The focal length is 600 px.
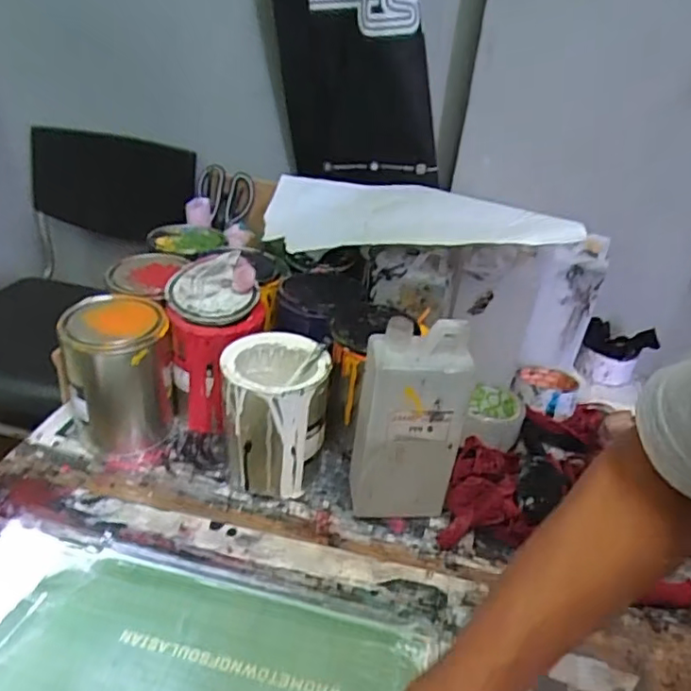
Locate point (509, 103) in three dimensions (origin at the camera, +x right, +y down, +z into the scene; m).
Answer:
(0.215, -0.317, 0.786)

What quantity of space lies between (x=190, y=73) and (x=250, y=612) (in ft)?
3.433

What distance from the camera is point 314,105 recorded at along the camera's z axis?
3.619 feet

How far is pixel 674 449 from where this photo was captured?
32.4 cm

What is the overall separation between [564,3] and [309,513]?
0.539 meters

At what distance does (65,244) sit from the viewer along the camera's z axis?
3.661ft

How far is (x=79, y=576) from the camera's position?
0.522 m

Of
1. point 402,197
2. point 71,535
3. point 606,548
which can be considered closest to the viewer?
point 606,548

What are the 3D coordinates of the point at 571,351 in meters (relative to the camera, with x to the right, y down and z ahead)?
(0.319, 0.009, 0.848)

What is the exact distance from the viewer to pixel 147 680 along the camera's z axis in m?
0.445

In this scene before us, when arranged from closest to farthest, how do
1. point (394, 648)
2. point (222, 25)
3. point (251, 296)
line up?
point (394, 648)
point (251, 296)
point (222, 25)

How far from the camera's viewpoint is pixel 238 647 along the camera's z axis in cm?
46.5

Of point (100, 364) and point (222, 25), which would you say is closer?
point (100, 364)

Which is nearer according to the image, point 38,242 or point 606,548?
point 606,548

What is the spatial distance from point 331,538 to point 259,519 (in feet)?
0.248

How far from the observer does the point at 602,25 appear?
0.634 metres

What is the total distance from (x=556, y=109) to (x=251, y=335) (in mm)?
532

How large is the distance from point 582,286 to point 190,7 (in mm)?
796

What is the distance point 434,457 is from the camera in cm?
58.7

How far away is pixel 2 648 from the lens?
463mm

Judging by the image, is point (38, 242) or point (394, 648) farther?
point (38, 242)

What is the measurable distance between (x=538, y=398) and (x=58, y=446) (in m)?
0.571

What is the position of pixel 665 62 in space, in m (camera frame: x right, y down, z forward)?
(0.443, -0.391, 0.831)
